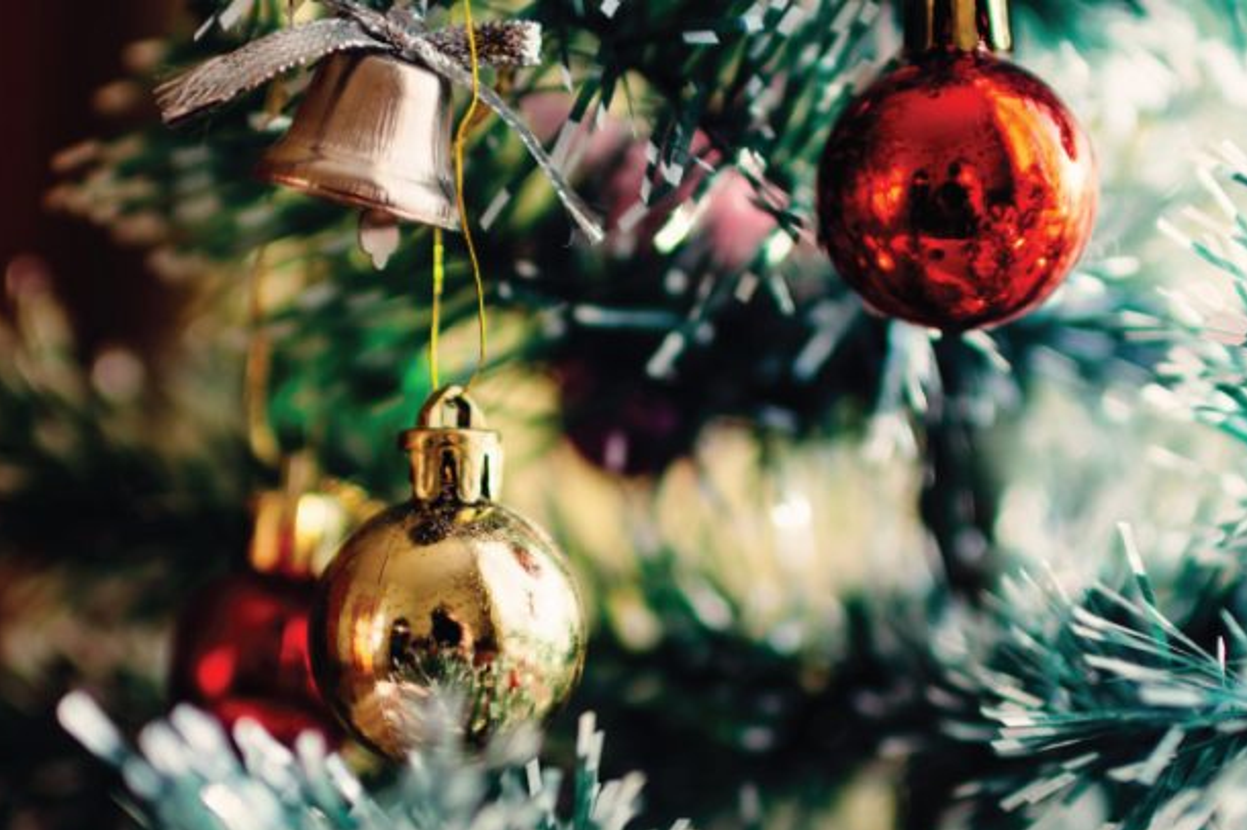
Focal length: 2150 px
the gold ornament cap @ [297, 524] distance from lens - 0.271 meters
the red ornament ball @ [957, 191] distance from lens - 0.217 meters
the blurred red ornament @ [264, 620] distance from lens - 0.263 meters
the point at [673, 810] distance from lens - 0.277 meters
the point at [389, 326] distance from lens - 0.281 meters
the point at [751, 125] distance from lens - 0.246 meters
